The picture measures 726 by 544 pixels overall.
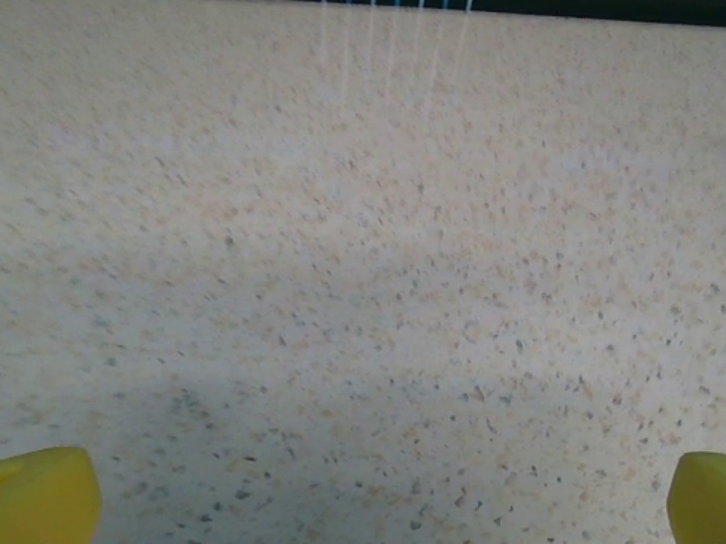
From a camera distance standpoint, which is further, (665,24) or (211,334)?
(665,24)

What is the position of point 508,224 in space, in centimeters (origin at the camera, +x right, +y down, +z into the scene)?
(6.8, -2.2, 26.9)

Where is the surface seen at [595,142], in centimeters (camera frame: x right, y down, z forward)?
(13.0, -7.2, 32.1)

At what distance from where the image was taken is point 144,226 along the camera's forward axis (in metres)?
0.255

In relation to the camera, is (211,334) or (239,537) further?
(211,334)

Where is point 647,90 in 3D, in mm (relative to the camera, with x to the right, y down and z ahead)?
(181, -116, 364)

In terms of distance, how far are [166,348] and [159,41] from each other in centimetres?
24.1

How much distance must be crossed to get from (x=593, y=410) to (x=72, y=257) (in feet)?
0.695

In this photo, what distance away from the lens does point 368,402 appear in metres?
0.202

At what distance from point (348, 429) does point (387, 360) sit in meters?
0.031

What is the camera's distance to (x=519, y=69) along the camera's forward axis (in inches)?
14.63

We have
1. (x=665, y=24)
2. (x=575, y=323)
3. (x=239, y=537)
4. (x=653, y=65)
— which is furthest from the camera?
(x=665, y=24)

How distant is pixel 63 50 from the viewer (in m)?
0.354

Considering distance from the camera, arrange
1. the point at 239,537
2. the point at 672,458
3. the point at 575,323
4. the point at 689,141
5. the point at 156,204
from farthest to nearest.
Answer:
the point at 689,141 → the point at 156,204 → the point at 575,323 → the point at 672,458 → the point at 239,537

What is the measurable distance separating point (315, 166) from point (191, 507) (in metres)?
0.171

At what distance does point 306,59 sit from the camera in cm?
36.4

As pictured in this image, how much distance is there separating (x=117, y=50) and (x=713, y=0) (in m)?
0.447

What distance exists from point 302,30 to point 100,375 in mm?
278

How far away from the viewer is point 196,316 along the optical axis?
0.223 meters

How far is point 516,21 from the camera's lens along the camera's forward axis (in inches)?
16.58

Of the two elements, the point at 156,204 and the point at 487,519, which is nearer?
the point at 487,519

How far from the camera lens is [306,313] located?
227 millimetres

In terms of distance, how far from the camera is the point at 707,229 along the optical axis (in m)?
0.276
